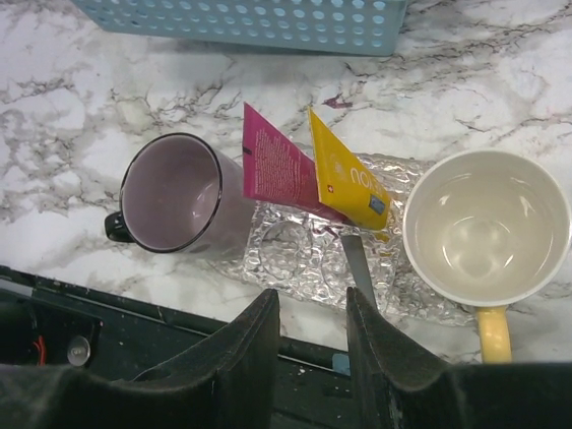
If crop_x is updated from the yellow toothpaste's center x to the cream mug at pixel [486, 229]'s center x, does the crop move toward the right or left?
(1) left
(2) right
2
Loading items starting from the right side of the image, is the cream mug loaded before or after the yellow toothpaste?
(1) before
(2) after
1
